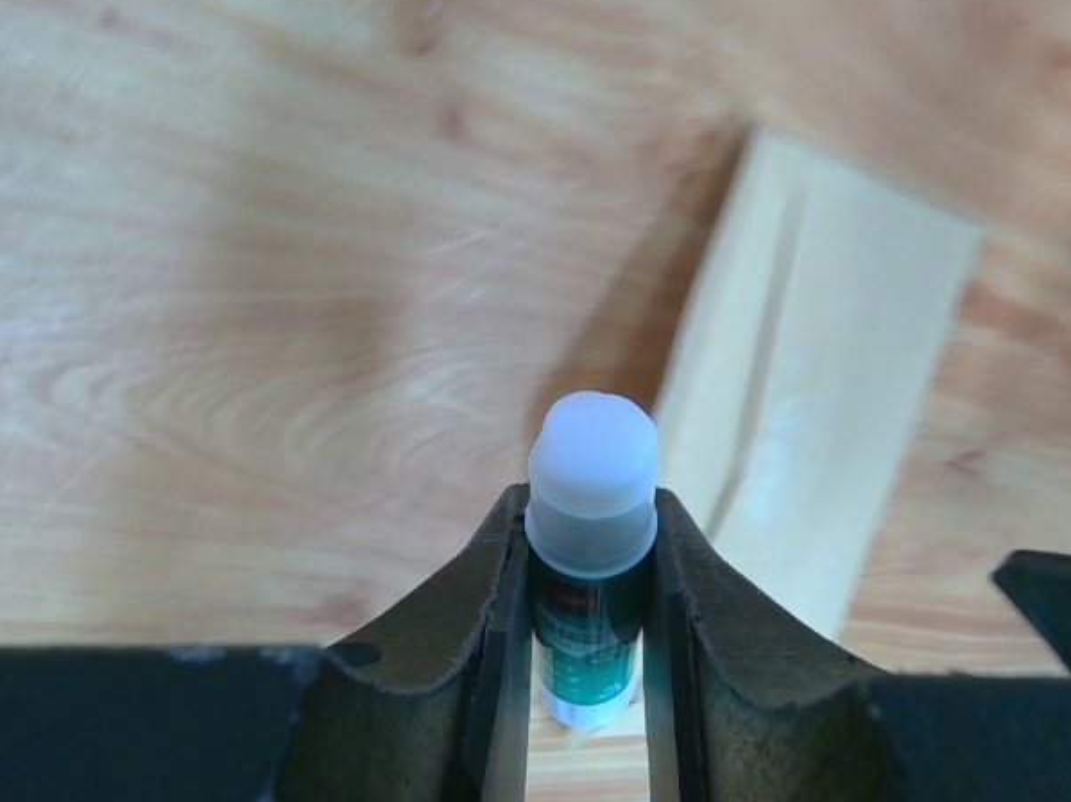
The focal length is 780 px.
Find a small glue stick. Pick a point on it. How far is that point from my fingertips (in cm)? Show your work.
Where the fingertips would meet: pixel (592, 501), depth ≈ 14.9 cm
Small glue stick: pixel (593, 460), depth ≈ 9.9 cm
Forward = object depth - fingertip depth = 9.9 - 14.9 = -5.0 cm
Right of the fingertips ≈ 0.1 cm
Down from the fingertips ≈ -1.1 cm
Distance = √(forward² + right² + down²) = √((-5.0)² + 0.1² + (-1.1)²) = 5.1 cm
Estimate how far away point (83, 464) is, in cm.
18.5
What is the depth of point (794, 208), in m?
0.257
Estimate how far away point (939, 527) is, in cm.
34.5
